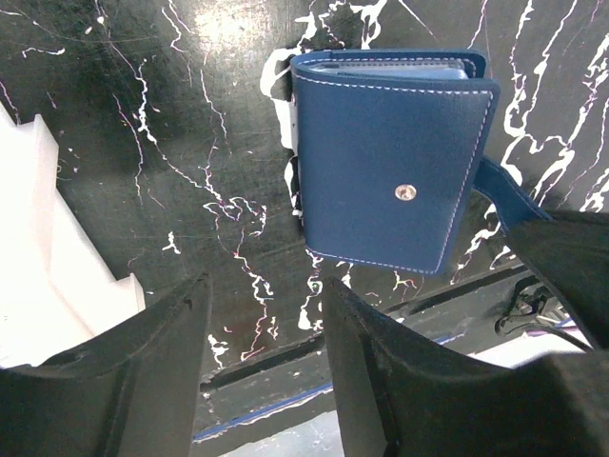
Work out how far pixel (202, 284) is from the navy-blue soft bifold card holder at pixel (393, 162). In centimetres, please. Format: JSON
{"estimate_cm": 9.3}
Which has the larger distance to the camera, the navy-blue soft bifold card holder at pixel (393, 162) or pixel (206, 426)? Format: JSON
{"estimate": "pixel (206, 426)"}
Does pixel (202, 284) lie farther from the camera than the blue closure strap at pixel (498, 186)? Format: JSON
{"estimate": false}
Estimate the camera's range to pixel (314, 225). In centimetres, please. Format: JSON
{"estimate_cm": 21.4}
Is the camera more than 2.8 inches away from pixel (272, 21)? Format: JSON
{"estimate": true}
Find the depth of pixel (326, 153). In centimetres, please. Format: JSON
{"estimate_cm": 17.9}
